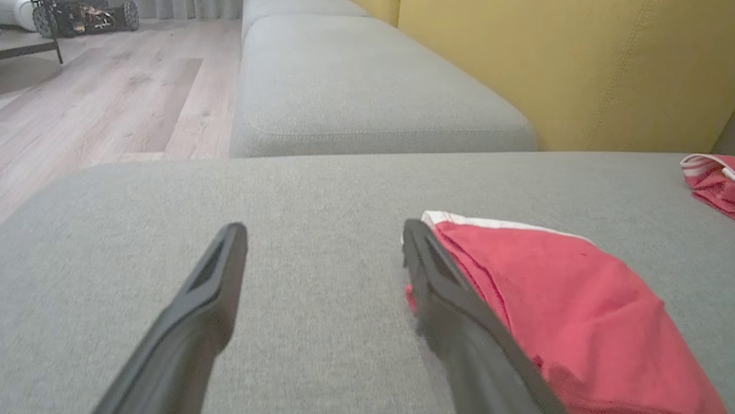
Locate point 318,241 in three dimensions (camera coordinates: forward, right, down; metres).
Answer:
(0.345, -0.043, 0.030)

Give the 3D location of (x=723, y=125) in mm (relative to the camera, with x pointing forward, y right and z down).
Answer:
(779, 654, -150)

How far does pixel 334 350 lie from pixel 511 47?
0.846 meters

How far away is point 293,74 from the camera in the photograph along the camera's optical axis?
81.5 cm

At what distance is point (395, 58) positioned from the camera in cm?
95.4

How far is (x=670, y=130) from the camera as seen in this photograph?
74.3cm

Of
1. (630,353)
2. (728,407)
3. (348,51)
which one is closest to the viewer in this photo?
(630,353)

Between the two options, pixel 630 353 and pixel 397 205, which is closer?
pixel 630 353

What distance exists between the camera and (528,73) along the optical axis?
0.851m

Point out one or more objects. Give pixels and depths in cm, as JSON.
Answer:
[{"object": "folded garment", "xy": [566, 312], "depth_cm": 25.3}]

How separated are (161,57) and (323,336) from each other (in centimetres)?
241.1

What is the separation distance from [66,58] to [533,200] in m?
2.616

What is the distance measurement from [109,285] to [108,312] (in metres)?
0.028

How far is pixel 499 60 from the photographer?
0.948 meters

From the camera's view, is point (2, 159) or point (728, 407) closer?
point (728, 407)

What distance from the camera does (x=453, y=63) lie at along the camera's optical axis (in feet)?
3.801

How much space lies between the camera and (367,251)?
34.1 cm

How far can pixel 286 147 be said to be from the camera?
64.5 cm
